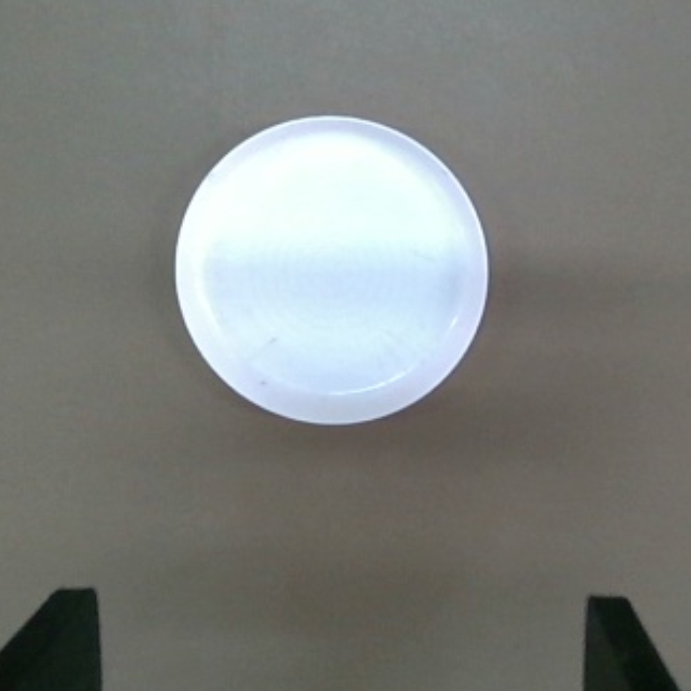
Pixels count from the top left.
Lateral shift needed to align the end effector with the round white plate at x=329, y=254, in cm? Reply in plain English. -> It comes to 3.1 centimeters to the left.
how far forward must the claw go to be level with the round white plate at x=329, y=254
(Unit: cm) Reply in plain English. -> Estimated 34.7 centimeters.
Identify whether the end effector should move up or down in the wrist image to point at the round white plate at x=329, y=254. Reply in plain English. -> Shift up, then it points at the round white plate at x=329, y=254.
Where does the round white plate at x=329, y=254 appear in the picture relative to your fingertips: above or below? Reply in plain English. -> The round white plate at x=329, y=254 appears above the fingertips in the picture.
